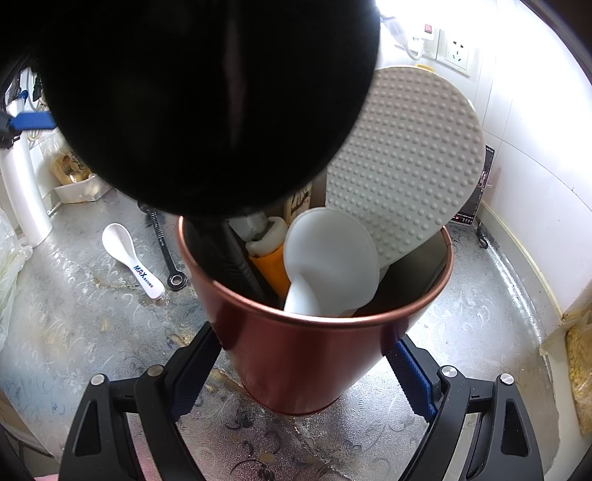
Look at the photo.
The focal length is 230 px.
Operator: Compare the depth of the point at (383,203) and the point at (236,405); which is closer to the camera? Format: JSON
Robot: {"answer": "point at (383,203)"}
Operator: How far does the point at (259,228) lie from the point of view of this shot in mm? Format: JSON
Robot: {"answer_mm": 95}
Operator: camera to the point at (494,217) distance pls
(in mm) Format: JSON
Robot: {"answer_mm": 309}
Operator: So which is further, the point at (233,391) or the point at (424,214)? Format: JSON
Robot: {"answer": "point at (233,391)"}
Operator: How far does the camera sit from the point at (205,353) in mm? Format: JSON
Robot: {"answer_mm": 87}
